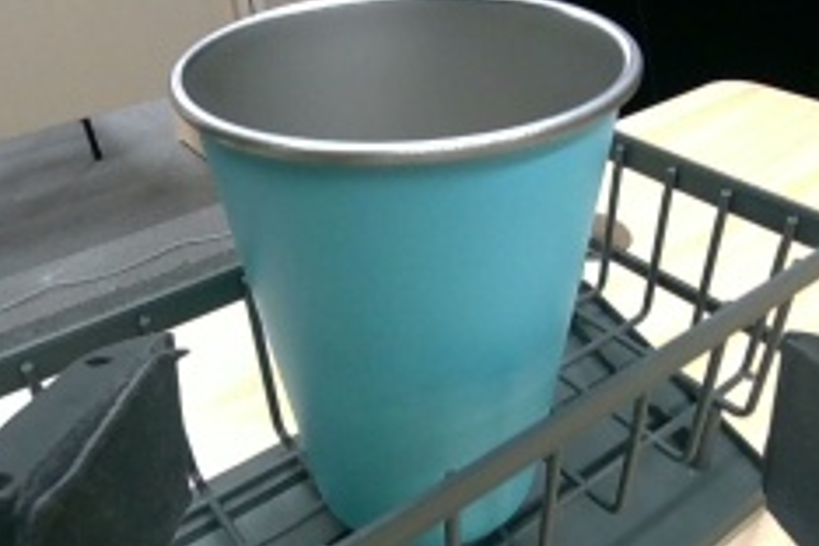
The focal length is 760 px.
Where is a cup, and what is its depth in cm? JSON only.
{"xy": [428, 267], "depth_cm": 12.4}
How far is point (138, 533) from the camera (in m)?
0.085
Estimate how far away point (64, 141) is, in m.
2.228
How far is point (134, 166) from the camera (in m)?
2.094
